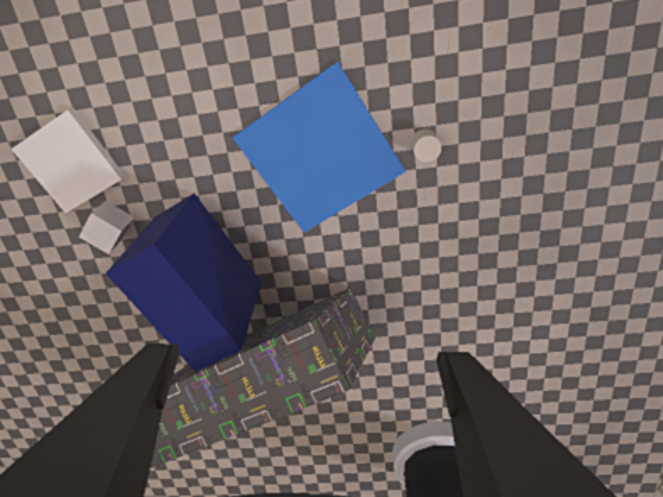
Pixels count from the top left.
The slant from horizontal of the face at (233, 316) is 90°.
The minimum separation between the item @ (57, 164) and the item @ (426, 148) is 21.7 centimetres.
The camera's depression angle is 62°.
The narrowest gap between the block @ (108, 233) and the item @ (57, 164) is 0.8 centimetres.
